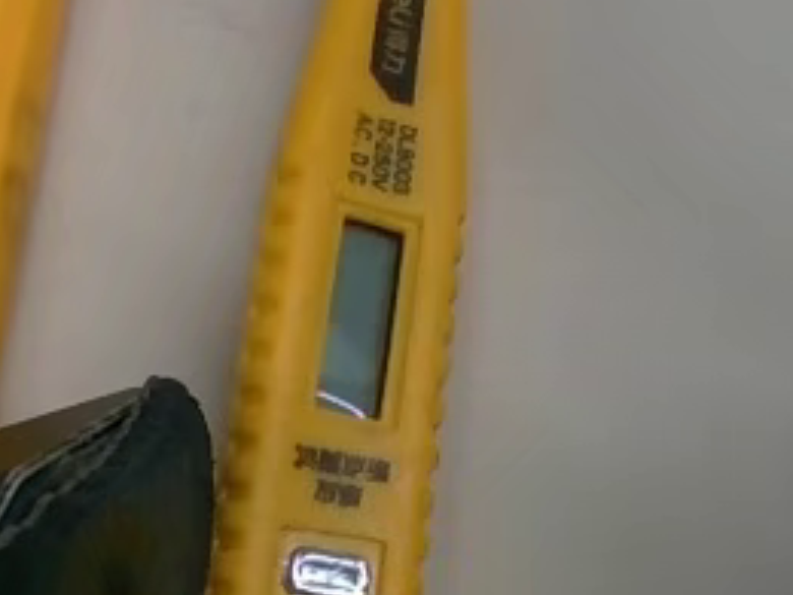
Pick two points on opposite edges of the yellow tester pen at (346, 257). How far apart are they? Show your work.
True size ≈ 1.7 cm
Edges: (261, 247), (455, 270)
Size in pixels = √((455 - 261)² + (270 - 247)²) = 195 px
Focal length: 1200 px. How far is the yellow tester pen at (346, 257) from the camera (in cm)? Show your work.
Distance from the camera = focal length × true size / size in pixels = 1200 × 1.7 / 195 = 10.5 cm
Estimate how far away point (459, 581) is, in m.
0.109
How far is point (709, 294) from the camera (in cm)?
11.7
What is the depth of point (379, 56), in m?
0.114
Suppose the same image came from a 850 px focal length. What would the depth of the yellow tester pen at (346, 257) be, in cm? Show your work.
Distance from the camera = focal length × true size / size in pixels = 850 × 1.7 / 195 = 7.4 cm
